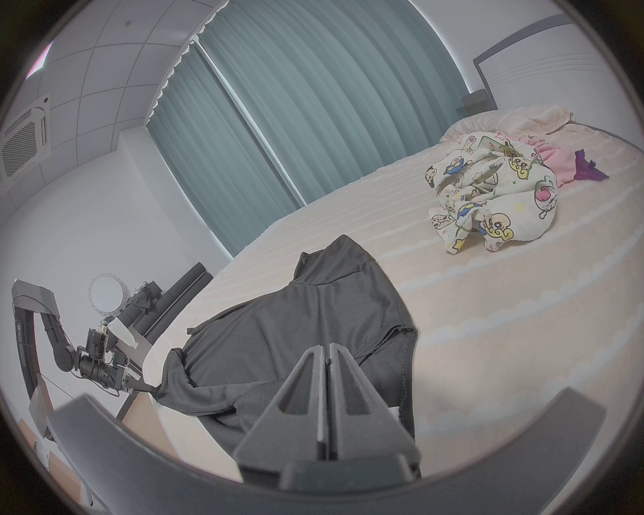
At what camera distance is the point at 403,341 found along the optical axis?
15.0 centimetres

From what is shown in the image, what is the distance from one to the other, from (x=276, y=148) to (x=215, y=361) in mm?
1727

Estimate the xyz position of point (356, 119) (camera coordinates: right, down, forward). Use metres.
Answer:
(0.280, -1.112, 1.163)

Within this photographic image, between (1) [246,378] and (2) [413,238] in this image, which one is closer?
(1) [246,378]

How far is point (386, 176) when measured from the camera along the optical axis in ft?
2.589

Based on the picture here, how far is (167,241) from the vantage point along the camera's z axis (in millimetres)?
1836

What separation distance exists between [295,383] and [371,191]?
744mm

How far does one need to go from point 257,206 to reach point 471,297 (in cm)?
207.1

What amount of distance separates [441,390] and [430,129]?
1.669 metres

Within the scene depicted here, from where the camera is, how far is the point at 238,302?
458mm

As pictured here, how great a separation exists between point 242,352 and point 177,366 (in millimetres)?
200

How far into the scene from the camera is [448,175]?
0.882 feet

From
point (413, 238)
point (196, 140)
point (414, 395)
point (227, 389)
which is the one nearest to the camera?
point (414, 395)

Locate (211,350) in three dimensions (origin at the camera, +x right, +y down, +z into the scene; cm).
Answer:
(-23.9, 20.2, 31.2)

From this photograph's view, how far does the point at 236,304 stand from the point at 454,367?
1.624 feet

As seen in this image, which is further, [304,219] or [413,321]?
[304,219]

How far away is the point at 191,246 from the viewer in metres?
2.080

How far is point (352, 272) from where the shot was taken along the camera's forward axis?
0.922ft

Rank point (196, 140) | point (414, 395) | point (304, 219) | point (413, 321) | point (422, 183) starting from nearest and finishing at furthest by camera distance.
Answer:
point (414, 395) → point (413, 321) → point (422, 183) → point (304, 219) → point (196, 140)

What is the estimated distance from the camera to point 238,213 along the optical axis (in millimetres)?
2032

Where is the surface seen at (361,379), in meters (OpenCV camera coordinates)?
(0.017, 0.051, 0.063)

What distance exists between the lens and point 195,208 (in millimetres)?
2159

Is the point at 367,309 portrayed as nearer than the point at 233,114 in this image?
Yes
